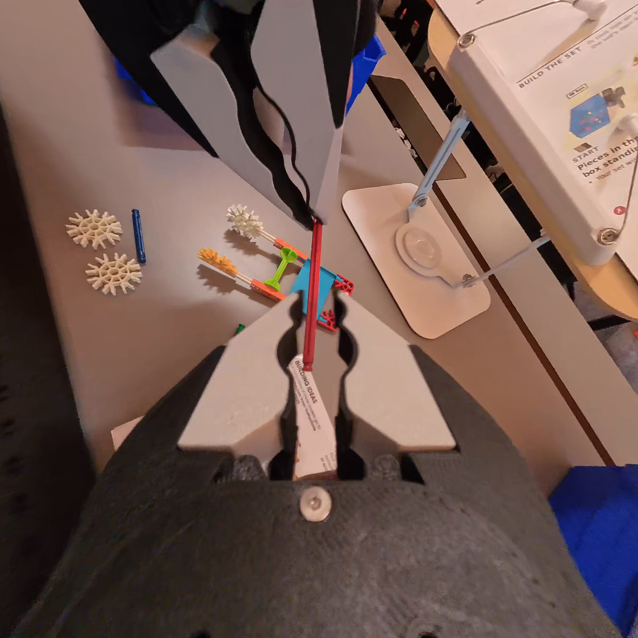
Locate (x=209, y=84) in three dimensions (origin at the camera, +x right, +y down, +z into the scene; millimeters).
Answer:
(-42, -90, 103)

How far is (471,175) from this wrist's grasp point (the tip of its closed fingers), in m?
0.526

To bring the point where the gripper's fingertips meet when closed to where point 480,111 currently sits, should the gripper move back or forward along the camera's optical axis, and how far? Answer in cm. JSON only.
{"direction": "forward", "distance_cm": 7.6}

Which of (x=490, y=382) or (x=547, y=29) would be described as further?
(x=490, y=382)

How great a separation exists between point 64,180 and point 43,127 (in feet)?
0.205

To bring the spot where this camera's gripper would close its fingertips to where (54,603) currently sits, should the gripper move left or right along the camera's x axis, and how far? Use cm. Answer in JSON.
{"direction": "left", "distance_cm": 4.1}

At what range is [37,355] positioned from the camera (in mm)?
179

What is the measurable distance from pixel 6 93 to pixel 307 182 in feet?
1.118

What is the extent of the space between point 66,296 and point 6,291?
0.032 meters

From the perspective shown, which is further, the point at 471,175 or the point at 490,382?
the point at 471,175

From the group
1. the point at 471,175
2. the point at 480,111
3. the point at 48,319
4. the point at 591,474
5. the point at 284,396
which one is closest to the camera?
the point at 284,396

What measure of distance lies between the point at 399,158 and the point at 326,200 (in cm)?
38.0

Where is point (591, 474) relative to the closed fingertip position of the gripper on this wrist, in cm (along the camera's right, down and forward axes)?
(30.7, 19.0, 14.9)

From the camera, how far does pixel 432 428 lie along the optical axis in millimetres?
67

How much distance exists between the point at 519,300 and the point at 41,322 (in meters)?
0.560

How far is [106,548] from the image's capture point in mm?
47

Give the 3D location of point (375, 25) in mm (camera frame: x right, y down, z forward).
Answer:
(22, -112, 102)

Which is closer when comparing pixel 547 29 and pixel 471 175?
pixel 547 29

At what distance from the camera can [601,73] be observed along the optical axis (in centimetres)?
20.0

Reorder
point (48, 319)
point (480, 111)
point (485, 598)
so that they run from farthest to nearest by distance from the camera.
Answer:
1. point (480, 111)
2. point (48, 319)
3. point (485, 598)

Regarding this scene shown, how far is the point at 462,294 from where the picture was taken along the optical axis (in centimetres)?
37.2

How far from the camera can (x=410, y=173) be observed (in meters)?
0.439

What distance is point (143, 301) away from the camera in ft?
0.754

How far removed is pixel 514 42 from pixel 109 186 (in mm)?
377

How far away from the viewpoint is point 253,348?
92 mm

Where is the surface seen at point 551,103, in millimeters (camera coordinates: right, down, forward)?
(182, -169, 210)

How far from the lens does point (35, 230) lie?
0.721ft
